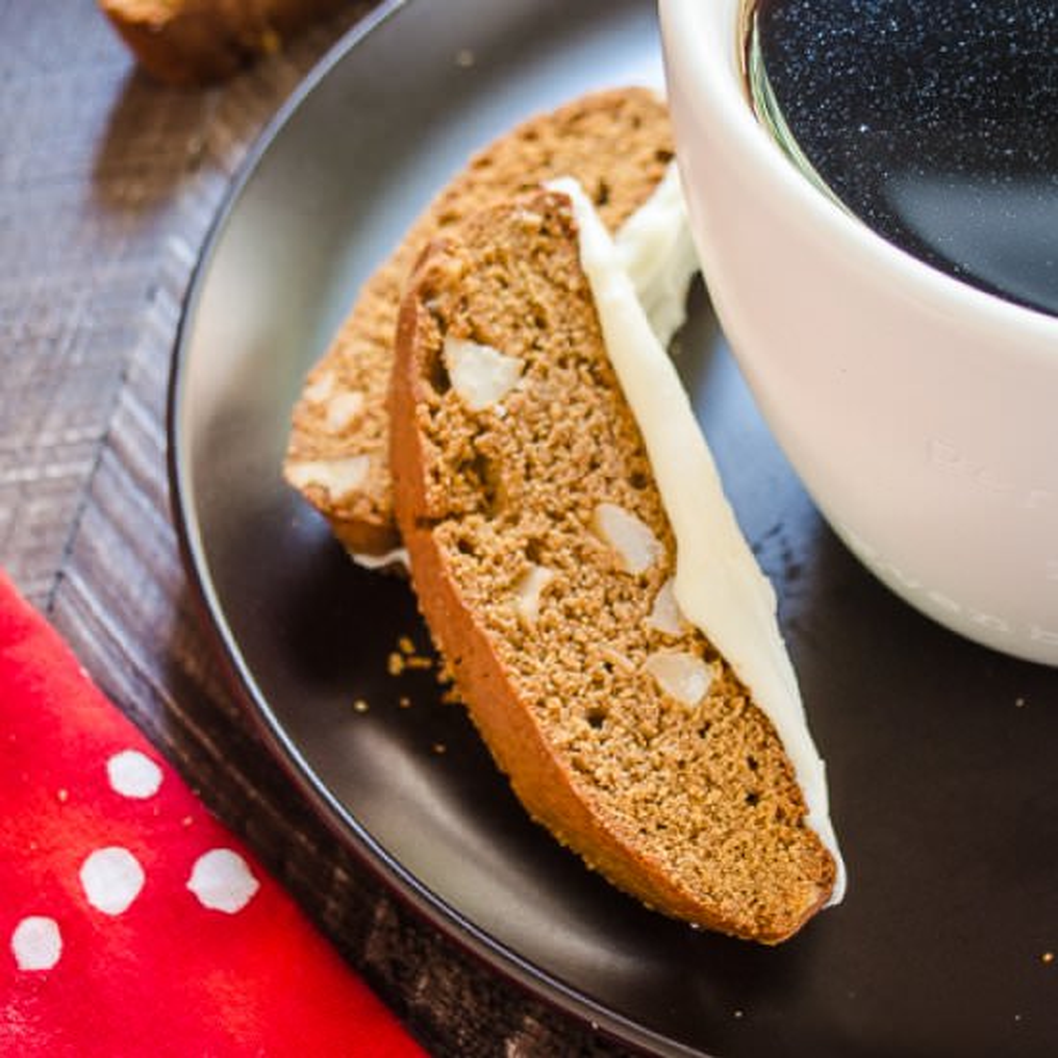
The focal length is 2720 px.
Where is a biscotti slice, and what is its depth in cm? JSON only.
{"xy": [581, 591], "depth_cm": 34.9}
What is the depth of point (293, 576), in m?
0.362
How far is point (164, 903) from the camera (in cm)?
35.4
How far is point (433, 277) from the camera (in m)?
0.357
